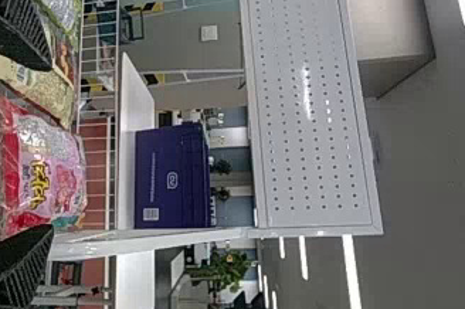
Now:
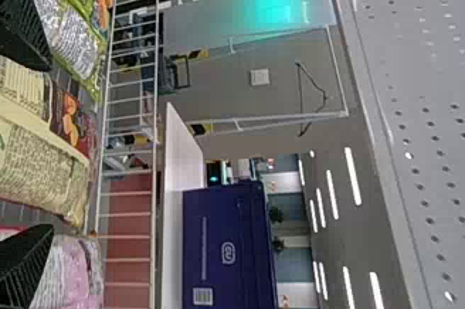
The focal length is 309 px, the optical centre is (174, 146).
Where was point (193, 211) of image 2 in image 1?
[144, 148]
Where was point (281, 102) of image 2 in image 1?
[226, 58]
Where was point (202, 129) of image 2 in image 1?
[154, 79]
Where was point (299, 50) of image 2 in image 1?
hidden
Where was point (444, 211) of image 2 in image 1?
[276, 119]
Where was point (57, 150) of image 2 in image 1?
[58, 77]
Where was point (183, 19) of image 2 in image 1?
out of view
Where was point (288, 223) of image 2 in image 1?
[234, 174]
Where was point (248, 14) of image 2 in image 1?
out of view
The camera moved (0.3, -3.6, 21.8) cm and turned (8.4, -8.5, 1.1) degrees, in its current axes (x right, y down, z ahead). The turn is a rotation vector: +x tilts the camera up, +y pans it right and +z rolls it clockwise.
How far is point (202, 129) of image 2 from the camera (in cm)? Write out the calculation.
Same point in image 1: (154, 79)
Lens distortion: small
Without the rotation = (154, 79) rotated by (-8.4, 8.5, -1.1) degrees = (199, 125)
Shift in y = 125 − 129 = -4 px, too small to triangulate
Estimated depth ≈ 221.9 cm
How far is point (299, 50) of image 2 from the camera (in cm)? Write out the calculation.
Same point in image 1: hidden, so can't triangulate
Estimated depth ≈ 219.6 cm
